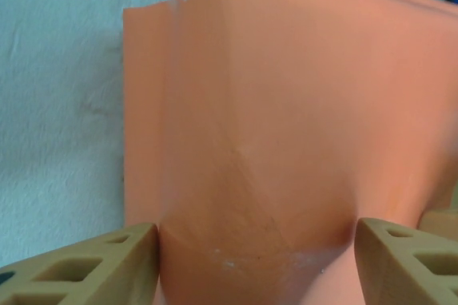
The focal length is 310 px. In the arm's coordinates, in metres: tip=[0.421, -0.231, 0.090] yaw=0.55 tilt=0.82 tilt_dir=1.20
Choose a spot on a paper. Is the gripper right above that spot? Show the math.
Paper: at (304, 114)
Going straight down, the gripper lands at: (255, 233)
Error right in the picture ≈ -0.001 m
Error up in the picture ≈ 0.036 m
Picture right, in the arm's axes = (cos(yaw), sin(yaw)) = (cos(0.55), sin(0.55)) = (0.853, 0.523)
Picture up, in the arm's axes = (-sin(yaw), cos(yaw)) = (-0.523, 0.853)
Move = error right * picture right + error up * picture up = -0.001 * (0.853, 0.523) + 0.036 * (-0.523, 0.853) = (-0.020, 0.030) m
Target = tip + move = (0.421, -0.231) + (-0.020, 0.030) = (0.401, -0.201) m
Distance to move = sqrt((-0.020)^2 + 0.030^2) = 0.036 m
Lined up (within 0.02 m)? 0.036 >= 0.02, so no
